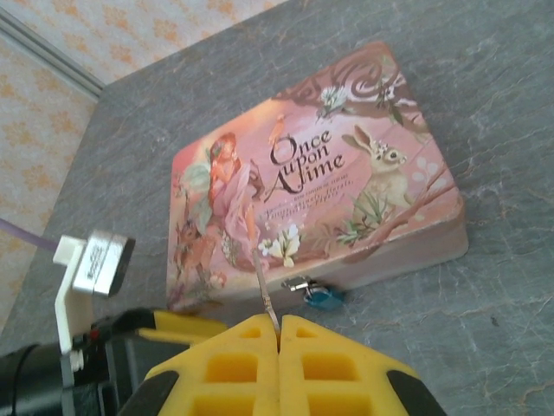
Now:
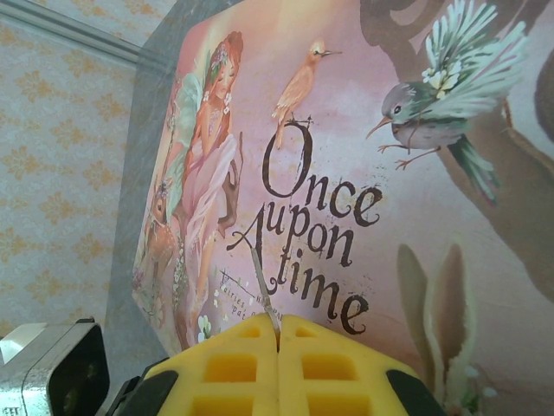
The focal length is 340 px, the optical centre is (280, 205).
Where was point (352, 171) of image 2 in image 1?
[310, 129]
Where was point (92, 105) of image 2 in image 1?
[47, 116]
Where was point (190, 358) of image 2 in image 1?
on the gripper
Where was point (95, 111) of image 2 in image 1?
[49, 122]
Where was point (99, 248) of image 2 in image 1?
[18, 244]
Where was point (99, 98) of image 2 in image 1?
[55, 113]
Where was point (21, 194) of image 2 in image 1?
out of view
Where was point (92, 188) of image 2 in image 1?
[26, 187]
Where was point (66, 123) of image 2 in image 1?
[19, 124]
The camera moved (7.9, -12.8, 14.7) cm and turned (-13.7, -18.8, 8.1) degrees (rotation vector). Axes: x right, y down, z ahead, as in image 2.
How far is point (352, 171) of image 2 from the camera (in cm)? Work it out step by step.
In image 1: (310, 129)
Lens distortion: small
Corrected for the turn = (310, 129) rotated by (13.7, 18.8, -8.1) degrees = (419, 12)
Parallax in y = 12 − 171 = -159 px
Pixels from centre = 12 − 205 = -193 px
Depth = (focal length × move down − pixels from centre × move ahead) / parallax = (340 × (-12.8) − (-193) × 14.7) / (-159) = (-4352 − (-2837.1)) / (-159) = -1514.9 / (-159) = 9.5 cm
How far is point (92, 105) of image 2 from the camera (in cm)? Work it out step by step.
In image 1: (47, 116)
Lens distortion: small
Corrected for the turn = (47, 116) rotated by (13.7, 18.8, -8.1) degrees = (160, 69)
Parallax in x = 160 − 92 = 68 px
Pixels from centre = 160 − 280 = -120 px
Depth = (focal length × move right − pixels from centre × move ahead) / parallax = (340 × 7.9 − (-120) × 14.7) / 68 = (2686 − (-1764)) / 68 = 4450 / 68 = 65.4 cm
